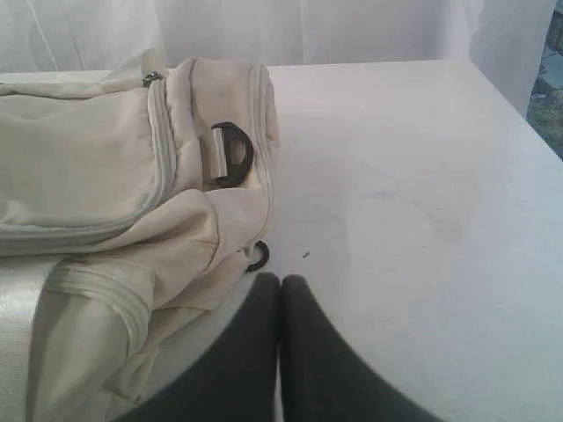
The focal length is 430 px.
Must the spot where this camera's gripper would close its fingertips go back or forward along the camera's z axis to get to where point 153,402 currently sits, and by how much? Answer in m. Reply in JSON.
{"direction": "back", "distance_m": 0.058}

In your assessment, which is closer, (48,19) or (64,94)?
(64,94)

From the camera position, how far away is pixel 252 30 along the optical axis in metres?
0.769

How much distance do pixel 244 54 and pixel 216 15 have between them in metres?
0.081

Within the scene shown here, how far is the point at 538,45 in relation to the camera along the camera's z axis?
73.5 centimetres

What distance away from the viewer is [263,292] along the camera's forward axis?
103 mm

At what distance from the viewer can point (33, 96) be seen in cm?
43.6

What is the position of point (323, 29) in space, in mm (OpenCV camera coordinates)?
(75, -288, 761)

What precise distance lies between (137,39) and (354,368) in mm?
841

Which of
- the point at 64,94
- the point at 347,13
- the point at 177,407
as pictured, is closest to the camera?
the point at 177,407

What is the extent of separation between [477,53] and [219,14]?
454mm

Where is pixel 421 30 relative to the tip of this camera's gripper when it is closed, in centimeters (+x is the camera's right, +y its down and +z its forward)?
(24.5, -31.5, 63.4)

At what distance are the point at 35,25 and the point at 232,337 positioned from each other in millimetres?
923

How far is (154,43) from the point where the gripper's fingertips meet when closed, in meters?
0.785

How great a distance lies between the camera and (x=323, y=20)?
75.3cm

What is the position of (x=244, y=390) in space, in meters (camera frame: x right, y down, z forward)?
(-0.005, 0.030, 0.066)

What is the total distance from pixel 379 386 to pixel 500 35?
814 mm

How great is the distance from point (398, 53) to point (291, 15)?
0.665 ft

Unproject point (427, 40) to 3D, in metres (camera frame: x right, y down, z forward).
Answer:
(0.257, -0.268, 0.764)

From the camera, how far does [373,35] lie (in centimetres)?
76.4

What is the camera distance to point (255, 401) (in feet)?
0.206

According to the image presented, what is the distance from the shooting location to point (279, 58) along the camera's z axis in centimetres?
79.5

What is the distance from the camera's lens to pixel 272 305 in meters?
0.096

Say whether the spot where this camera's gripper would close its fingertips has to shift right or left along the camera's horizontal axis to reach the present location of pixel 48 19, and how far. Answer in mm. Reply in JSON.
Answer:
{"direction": "left", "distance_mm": 426}

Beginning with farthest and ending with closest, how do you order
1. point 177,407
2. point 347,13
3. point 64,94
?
point 347,13, point 64,94, point 177,407

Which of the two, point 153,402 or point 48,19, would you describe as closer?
point 153,402
